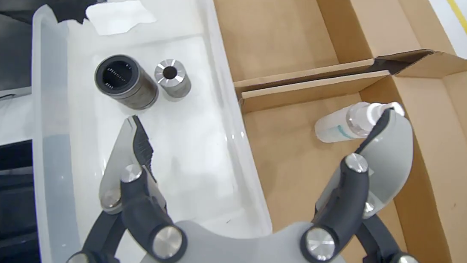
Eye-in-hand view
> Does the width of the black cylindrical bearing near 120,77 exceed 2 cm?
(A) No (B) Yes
B
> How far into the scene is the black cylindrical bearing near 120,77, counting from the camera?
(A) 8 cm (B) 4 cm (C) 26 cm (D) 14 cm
C
